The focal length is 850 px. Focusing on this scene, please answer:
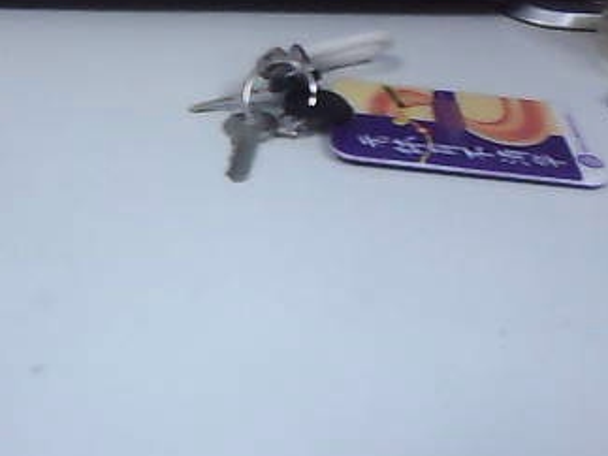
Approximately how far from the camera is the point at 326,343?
249 millimetres

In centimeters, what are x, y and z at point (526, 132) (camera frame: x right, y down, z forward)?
(9.2, -3.9, 36.3)

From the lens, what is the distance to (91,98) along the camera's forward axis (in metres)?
0.356

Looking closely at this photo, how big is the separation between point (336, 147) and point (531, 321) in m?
0.108

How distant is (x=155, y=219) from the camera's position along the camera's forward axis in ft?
0.952

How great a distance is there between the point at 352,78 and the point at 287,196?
3.88 inches

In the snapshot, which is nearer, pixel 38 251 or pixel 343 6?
pixel 38 251

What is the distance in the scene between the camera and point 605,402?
24.3 cm

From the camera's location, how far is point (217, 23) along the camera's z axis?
0.435m

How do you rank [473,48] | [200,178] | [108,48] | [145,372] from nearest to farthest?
[145,372] → [200,178] → [108,48] → [473,48]

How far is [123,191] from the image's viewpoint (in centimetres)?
30.2

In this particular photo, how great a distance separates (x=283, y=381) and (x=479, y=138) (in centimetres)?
16.3

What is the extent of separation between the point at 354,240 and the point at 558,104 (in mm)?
150

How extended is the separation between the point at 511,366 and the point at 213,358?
87mm

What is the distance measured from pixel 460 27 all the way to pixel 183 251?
252 millimetres

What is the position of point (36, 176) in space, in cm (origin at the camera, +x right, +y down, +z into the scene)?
(-9.6, -1.9, 30.4)

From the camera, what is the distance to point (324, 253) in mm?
286

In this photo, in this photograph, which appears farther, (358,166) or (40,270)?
(358,166)

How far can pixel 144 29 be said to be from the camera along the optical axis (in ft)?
1.372

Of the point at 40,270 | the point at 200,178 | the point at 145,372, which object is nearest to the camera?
the point at 145,372

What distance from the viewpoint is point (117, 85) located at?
0.368 metres

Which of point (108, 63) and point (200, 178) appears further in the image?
point (108, 63)

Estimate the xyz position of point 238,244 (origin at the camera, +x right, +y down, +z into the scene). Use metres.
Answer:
(-0.022, 0.005, 0.284)
